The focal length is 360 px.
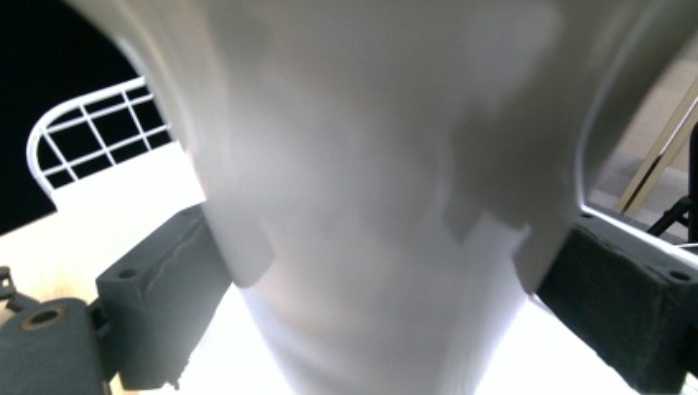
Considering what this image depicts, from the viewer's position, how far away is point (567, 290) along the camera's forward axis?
0.081m

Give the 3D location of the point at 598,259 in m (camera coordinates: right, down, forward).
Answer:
(0.051, 0.013, 0.073)

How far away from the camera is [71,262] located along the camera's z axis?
45.7 cm

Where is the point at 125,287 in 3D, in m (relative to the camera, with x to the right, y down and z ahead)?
(-0.040, 0.016, 0.064)

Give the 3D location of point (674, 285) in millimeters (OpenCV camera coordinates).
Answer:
(56, 15, 61)

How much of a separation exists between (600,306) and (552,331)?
0.343 meters

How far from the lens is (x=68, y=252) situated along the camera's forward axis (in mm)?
470

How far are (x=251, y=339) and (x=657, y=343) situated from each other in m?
0.345

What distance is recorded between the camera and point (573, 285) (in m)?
0.079

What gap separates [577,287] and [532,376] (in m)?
0.310

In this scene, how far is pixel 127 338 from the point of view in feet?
0.222

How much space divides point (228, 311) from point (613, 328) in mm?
369

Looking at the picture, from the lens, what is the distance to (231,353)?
34.2cm

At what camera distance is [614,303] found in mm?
70

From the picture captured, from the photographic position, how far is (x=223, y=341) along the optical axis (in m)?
0.352

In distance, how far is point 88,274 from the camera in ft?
1.450

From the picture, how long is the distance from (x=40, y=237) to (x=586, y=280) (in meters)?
0.638
